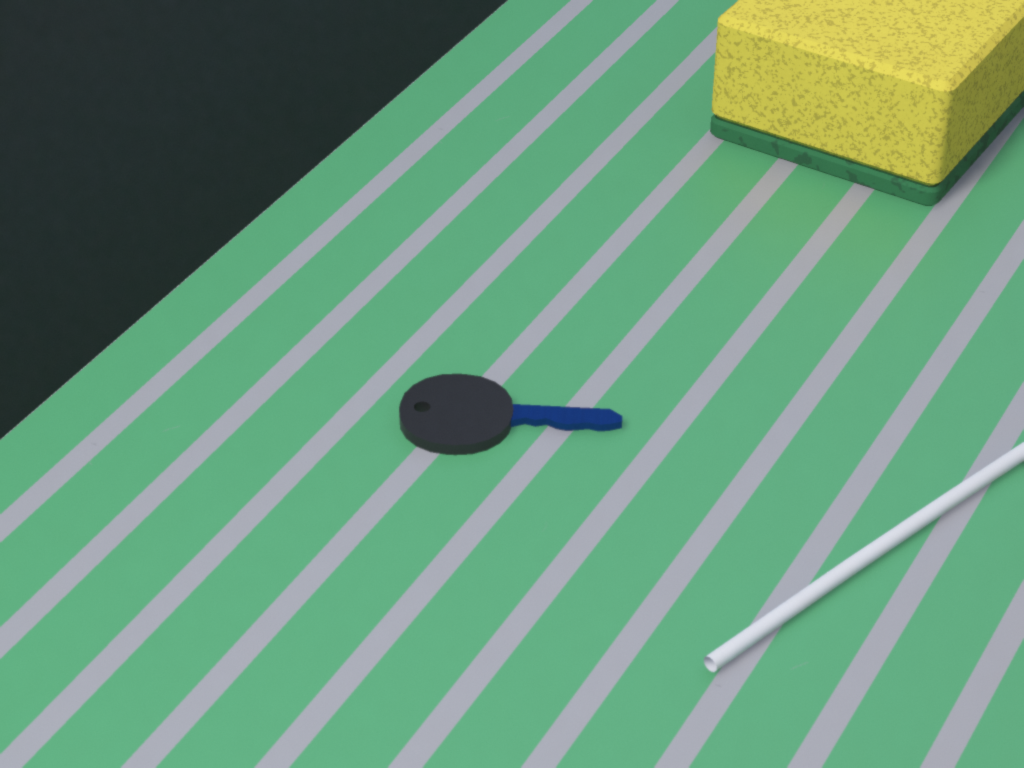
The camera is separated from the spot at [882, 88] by 60.5 centimeters.
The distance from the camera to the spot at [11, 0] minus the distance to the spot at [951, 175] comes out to 11.4 centimeters.
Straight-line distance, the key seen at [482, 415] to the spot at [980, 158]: 18.3 centimeters.
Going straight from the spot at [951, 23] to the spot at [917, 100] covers 3.3 centimeters.
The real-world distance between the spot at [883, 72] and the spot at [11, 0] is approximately 29.5 centimeters.
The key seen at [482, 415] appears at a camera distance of 54.1 centimeters.
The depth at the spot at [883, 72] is 60.3 centimeters.
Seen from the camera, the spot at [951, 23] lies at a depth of 62.0 centimeters.
